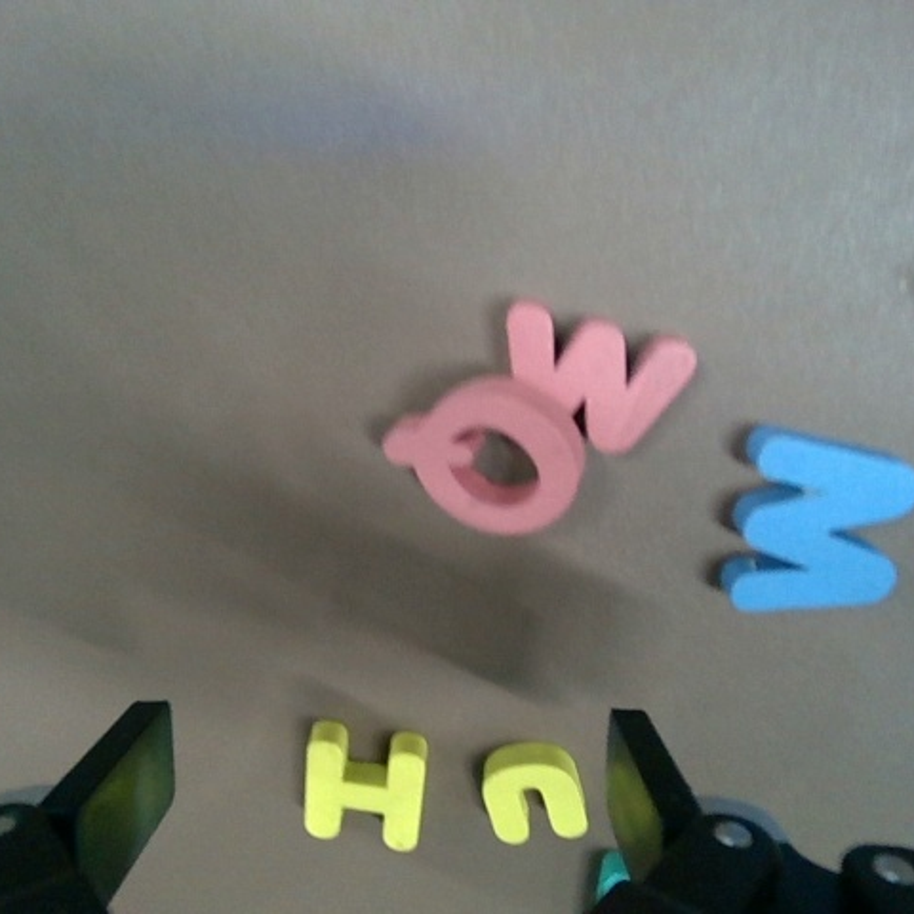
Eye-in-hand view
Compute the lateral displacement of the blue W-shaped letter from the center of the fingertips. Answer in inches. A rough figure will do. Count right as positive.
3
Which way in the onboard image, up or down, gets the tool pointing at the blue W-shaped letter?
up
